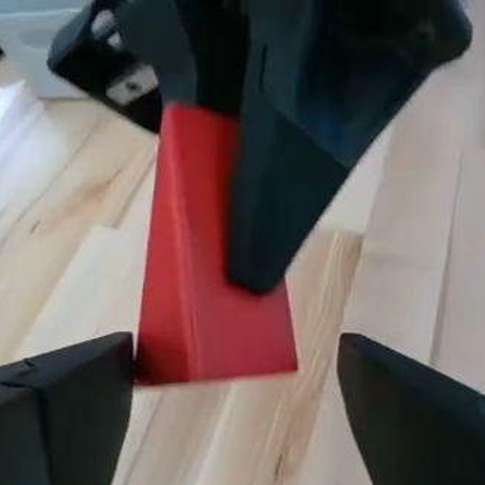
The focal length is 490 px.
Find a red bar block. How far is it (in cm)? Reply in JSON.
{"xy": [214, 335], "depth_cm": 9.3}
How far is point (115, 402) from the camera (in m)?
0.087
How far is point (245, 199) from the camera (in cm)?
9.7
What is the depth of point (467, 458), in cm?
6.4
